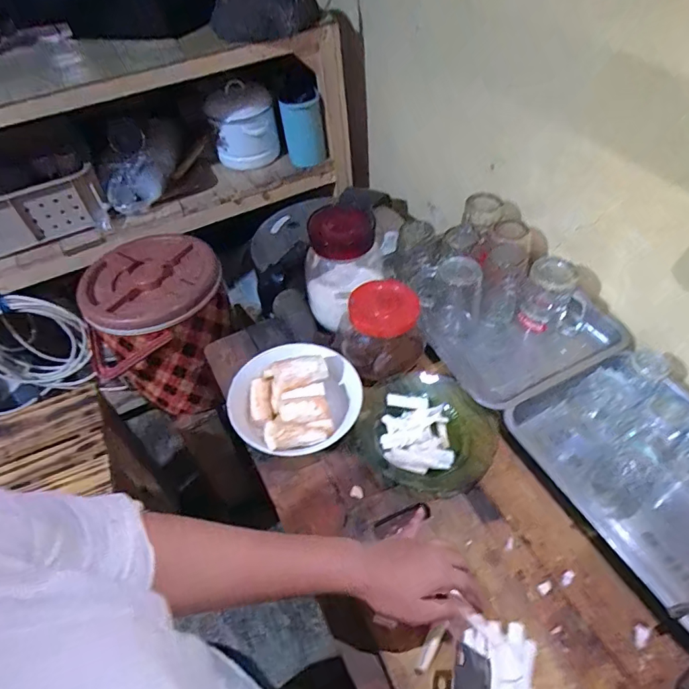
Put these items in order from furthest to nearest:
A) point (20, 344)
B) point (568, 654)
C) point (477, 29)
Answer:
1. point (20, 344)
2. point (477, 29)
3. point (568, 654)

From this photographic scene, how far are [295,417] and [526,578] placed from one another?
344 millimetres

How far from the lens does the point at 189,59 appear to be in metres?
1.01

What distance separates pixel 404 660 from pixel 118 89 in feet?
3.82

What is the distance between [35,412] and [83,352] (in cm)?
39.4

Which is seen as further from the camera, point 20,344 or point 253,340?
point 20,344

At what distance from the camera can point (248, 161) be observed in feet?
4.29

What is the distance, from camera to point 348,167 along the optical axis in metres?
1.29

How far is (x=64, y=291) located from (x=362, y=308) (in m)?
0.89

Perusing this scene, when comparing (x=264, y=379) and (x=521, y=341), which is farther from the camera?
(x=521, y=341)

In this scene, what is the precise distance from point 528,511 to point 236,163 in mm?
1152

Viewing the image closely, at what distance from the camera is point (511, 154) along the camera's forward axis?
87.9cm

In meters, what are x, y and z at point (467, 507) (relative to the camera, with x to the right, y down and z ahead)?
(0.159, 0.211, 0.600)

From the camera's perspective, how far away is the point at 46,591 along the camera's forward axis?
8.42 inches

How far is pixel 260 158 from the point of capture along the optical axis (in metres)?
1.30

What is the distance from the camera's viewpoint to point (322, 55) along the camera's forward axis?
44.44 inches

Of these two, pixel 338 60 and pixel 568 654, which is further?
pixel 338 60

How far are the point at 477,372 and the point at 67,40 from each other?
1.52 metres

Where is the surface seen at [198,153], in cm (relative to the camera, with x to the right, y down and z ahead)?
(-40.4, -52.9, 128.6)

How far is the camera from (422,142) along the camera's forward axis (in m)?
1.15

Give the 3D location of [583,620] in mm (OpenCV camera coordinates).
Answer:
(270, 312, 526)

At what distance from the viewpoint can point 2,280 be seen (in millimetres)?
1126

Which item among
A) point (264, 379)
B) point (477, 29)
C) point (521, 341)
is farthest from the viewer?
point (477, 29)
